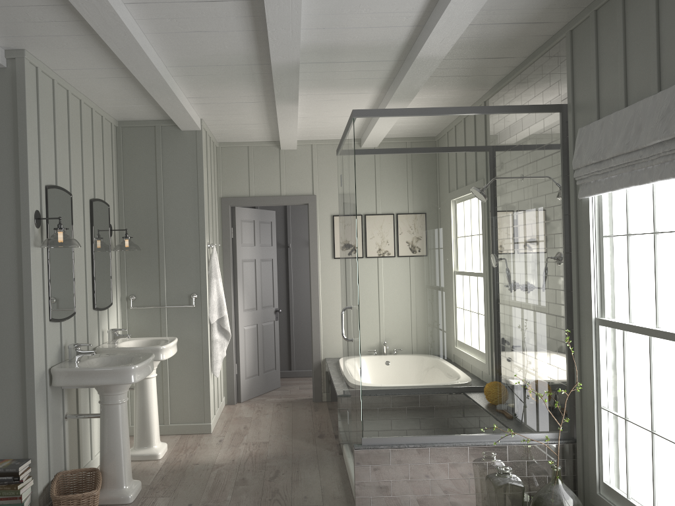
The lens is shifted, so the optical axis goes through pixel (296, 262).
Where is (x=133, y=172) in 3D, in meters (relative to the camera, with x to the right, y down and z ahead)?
(-1.44, -0.79, 5.15)

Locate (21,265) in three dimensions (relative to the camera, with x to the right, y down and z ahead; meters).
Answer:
(-1.60, 0.02, 3.39)

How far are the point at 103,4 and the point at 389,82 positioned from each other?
2234 millimetres

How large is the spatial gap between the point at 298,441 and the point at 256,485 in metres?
0.97

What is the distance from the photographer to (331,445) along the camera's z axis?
4.73m

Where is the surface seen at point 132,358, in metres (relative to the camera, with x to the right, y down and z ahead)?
(-1.13, 0.66, 4.01)

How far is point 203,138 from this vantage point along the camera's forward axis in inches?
204

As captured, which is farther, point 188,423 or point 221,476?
point 188,423

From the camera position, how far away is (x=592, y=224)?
3035mm

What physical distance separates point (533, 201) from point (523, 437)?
1.34 meters

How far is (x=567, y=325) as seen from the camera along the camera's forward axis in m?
3.30

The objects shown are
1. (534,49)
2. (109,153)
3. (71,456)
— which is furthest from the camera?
(109,153)

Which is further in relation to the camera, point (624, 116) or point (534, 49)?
point (534, 49)

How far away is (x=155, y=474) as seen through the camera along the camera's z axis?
4208 mm

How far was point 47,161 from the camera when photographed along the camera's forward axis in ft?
12.0

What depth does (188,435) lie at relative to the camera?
5111 mm

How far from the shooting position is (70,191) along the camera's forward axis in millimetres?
4027

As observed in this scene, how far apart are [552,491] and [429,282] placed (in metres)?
1.25

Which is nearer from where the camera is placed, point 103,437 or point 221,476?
point 103,437

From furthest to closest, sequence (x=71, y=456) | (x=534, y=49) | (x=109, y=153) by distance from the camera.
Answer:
(x=109, y=153) > (x=71, y=456) > (x=534, y=49)

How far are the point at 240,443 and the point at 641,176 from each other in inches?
141

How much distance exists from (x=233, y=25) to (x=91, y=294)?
2.33 metres

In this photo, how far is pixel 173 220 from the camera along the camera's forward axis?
5151mm
